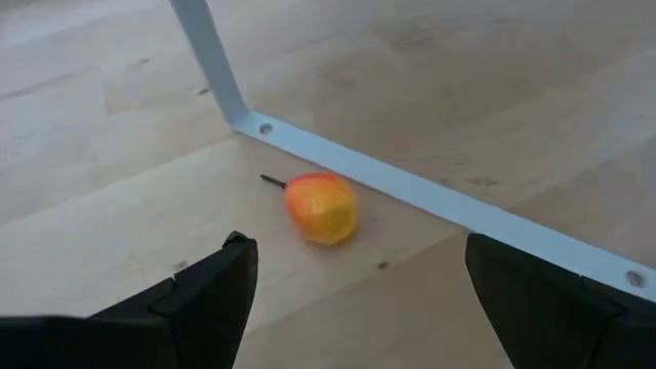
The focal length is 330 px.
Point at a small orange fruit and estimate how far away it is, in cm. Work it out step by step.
Pixel: (320, 208)
Opposite edges: (290, 217), (344, 180)
Size in the image = √((344 − 290)² + (217 − 180)²) = 65 px
Physical size ≈ 2.6 cm
Distance from the camera = focal length × physical size / size in the image = 330 × 2.6 / 65 = 13.2 cm
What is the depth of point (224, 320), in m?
0.08
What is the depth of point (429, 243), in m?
0.14
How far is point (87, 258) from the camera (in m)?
0.15
